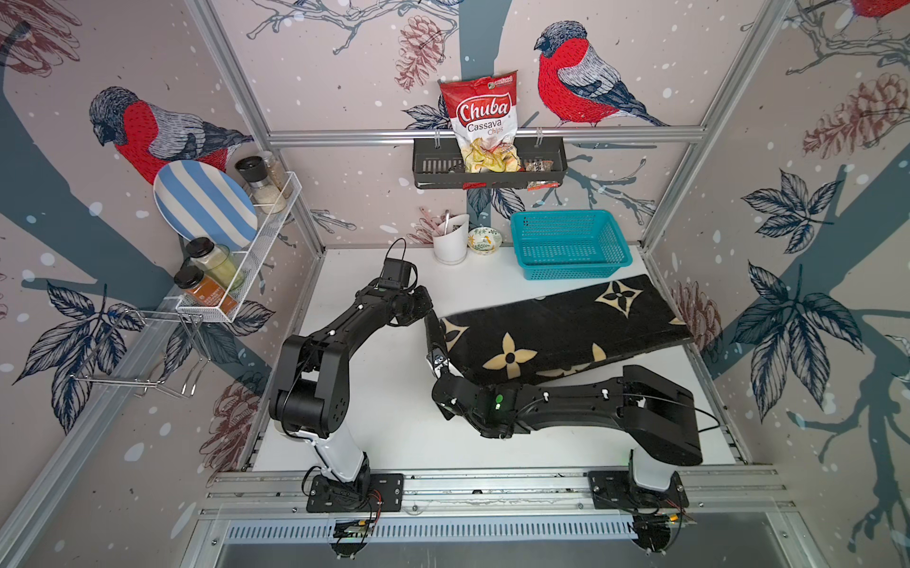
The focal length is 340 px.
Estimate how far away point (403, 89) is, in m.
0.89
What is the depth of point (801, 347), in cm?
71.0
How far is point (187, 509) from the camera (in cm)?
70.0
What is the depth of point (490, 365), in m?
0.92
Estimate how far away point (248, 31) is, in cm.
77.9
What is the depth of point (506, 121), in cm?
84.4
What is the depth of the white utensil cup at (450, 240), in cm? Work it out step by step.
Opposite edges: (449, 264), (452, 216)
Real span ≈ 16.1 cm
Span in the image = √((452 - 449)² + (264 - 216)²) = 48 px
Depth = focal length × real span / span in the image = 340 × 16.1 / 48 = 114.0 cm
